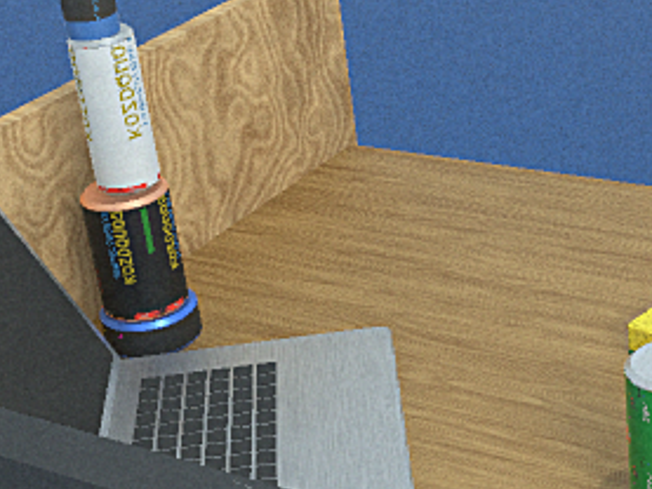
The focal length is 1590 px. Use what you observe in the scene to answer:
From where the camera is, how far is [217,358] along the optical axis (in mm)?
1319

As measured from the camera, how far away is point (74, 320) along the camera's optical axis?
4.236 ft

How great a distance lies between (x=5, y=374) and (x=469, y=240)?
51.8 cm

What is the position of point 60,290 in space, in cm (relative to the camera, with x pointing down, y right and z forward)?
(3.7, -21.6, 129.9)

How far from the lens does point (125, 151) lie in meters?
1.29

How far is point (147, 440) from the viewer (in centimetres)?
121.4

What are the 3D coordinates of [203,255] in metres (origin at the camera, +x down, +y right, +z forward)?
(0.010, -0.118, 1.532)

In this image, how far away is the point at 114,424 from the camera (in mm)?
1245

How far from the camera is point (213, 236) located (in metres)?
1.56

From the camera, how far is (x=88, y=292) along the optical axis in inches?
56.17

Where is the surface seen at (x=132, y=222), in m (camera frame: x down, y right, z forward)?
(-0.018, -0.157, 1.302)

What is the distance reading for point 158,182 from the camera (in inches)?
52.30

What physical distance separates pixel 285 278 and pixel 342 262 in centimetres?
5.6

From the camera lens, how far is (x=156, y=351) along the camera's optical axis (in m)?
1.35
